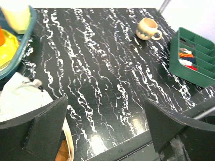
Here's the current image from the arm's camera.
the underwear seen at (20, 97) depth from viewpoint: 0.376 m
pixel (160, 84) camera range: 0.598 m
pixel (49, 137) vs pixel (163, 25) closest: pixel (49, 137)
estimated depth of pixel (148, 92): 0.559 m
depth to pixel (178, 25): 0.884 m
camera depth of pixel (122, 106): 0.495 m
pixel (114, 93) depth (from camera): 0.513 m
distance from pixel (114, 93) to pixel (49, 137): 0.419 m
